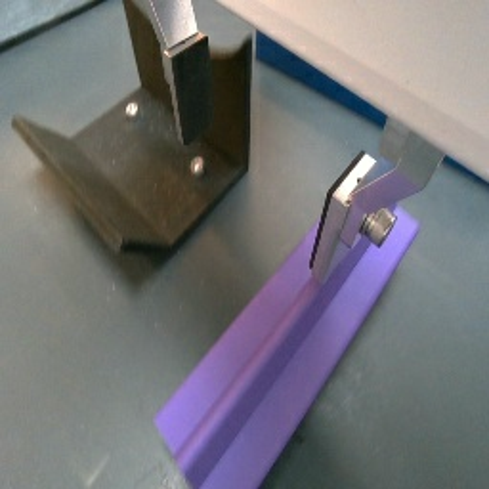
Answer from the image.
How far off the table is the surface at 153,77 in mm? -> Approximately 22 millimetres.
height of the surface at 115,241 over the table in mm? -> Approximately 36 millimetres.
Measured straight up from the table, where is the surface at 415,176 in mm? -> Approximately 93 millimetres.
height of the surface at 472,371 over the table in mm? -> Approximately 0 millimetres.
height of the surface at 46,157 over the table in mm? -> Approximately 37 millimetres.
